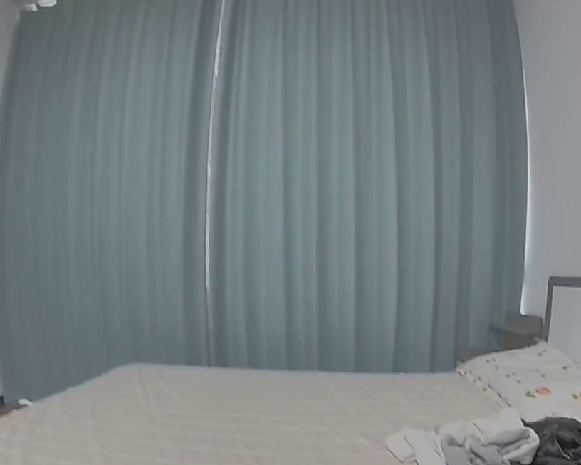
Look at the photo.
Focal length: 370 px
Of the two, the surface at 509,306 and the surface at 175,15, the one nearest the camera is the surface at 509,306.
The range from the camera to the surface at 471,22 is 2.0 m.
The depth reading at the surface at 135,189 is 2.1 m.
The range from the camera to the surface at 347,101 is 2.0 m.
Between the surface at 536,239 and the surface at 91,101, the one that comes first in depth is the surface at 536,239.
